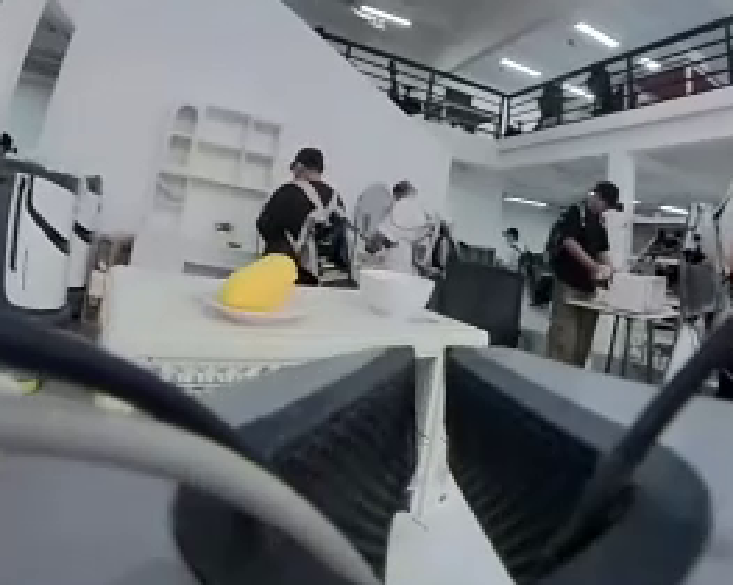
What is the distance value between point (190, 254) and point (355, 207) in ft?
5.045

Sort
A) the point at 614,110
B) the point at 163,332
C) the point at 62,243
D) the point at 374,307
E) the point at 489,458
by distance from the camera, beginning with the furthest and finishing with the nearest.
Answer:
the point at 614,110
the point at 62,243
the point at 374,307
the point at 163,332
the point at 489,458

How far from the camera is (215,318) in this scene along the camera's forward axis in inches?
16.31

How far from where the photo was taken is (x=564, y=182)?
5.562 meters

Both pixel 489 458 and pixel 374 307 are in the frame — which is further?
pixel 374 307

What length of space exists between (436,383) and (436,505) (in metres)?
0.188

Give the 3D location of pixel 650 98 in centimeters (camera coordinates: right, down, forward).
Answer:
(307.0, -188.6, 353.5)

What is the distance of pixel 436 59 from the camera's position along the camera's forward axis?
592.8 cm

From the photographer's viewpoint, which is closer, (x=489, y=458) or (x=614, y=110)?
(x=489, y=458)

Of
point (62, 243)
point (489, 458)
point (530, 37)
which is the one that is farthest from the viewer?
point (530, 37)

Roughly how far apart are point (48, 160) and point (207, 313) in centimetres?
374.3

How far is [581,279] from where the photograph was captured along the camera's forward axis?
3166 millimetres

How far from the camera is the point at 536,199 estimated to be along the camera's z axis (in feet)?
19.950

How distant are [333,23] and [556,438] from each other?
6622mm

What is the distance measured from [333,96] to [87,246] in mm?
2514

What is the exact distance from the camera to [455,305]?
248.0 cm

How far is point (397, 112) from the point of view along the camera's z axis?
4.058m

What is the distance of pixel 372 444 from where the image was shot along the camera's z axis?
0.312 feet

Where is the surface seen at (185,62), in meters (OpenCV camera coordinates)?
(-1.681, -1.900, 3.218)

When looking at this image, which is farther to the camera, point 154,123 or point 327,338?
point 154,123

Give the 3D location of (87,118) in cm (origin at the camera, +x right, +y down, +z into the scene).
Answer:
(-241.3, -127.8, 307.3)

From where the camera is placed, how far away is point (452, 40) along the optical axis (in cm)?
594.7

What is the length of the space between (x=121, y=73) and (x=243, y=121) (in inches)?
46.03
